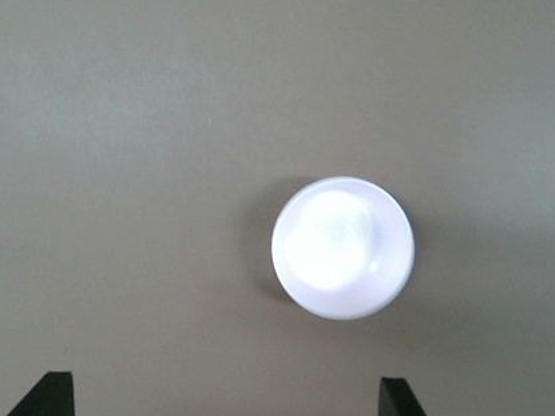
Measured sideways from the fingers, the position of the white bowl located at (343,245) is 85 millimeters to the right.
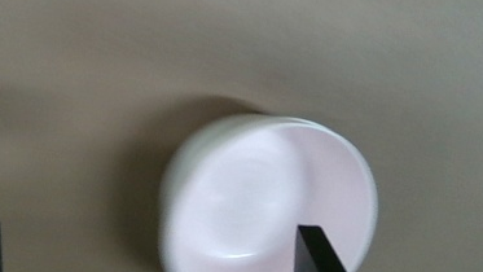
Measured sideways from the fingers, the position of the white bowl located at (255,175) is 54 millimeters to the right.
